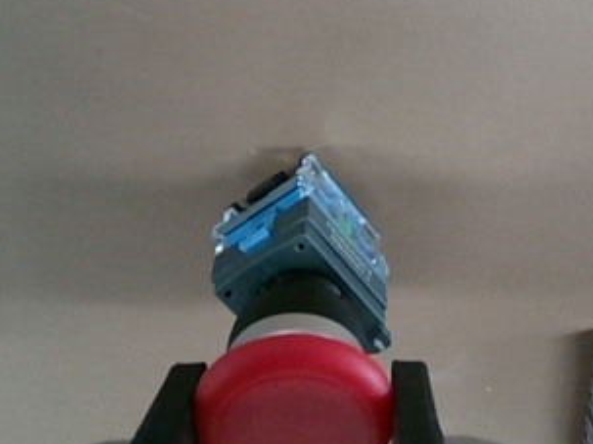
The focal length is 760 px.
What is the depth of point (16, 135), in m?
0.201
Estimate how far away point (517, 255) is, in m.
0.222
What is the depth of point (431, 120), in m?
0.205
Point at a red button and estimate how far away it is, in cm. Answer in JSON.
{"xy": [294, 409], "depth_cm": 13.8}
